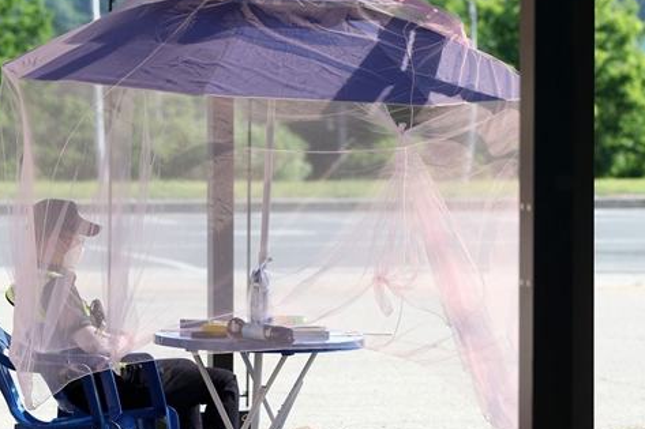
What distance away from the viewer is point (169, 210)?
10431 millimetres

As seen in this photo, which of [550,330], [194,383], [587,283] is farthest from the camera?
[194,383]

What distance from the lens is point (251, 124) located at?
10.8 meters

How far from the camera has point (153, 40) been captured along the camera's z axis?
1049cm

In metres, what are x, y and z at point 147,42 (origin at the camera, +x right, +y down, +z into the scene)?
(-0.69, -0.68, 10.46)

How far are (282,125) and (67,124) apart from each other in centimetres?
94

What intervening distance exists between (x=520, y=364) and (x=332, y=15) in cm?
512

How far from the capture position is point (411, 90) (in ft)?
34.4

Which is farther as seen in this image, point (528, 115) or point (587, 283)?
point (587, 283)

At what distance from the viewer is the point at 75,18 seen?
3094 inches

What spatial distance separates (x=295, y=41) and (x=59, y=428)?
5.95 ft

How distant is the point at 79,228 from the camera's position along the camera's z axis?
10.2 meters

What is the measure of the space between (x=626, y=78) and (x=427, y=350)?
165 feet

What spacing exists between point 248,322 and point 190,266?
0.40 metres

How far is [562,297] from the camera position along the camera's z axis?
5.83 meters

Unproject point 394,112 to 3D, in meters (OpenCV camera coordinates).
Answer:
(0.29, -0.42, 10.79)

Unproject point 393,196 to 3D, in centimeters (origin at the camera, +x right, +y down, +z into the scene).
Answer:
(29, -7, 1094)

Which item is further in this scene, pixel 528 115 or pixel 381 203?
pixel 381 203

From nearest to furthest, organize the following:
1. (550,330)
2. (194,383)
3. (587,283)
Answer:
(550,330) → (587,283) → (194,383)

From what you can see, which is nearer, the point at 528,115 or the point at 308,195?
the point at 528,115

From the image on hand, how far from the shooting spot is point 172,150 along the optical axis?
1047 centimetres

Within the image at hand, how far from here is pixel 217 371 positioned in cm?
1160

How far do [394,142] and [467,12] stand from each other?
5475 centimetres
